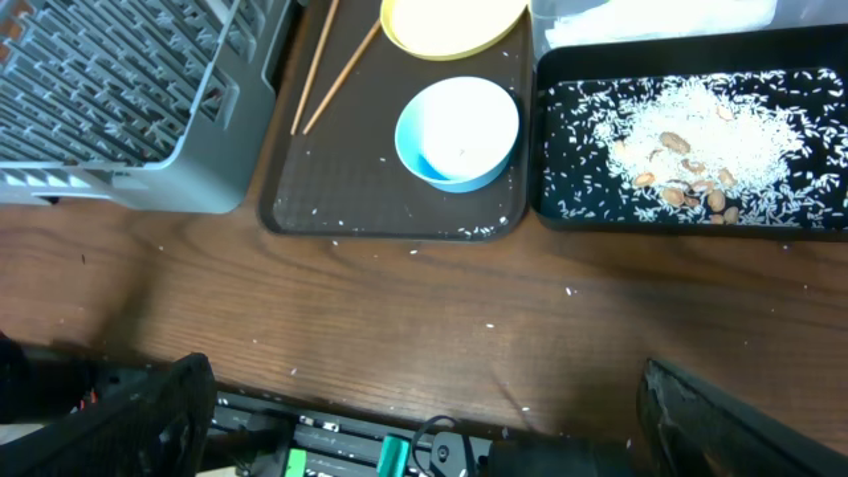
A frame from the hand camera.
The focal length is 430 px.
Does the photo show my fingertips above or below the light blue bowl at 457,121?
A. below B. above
A
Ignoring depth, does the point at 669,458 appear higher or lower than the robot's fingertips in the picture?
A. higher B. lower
B
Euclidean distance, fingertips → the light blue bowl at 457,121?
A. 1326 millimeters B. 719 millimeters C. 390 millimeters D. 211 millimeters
C
